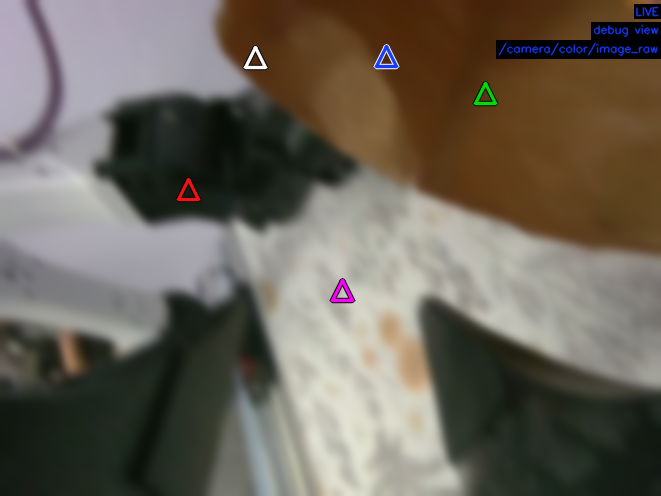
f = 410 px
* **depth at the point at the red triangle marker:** 10in
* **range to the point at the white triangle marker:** 7in
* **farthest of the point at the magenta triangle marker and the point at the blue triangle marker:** the point at the magenta triangle marker
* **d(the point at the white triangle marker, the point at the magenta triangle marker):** 11in
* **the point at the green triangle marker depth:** 9in
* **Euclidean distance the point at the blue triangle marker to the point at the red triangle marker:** 6in
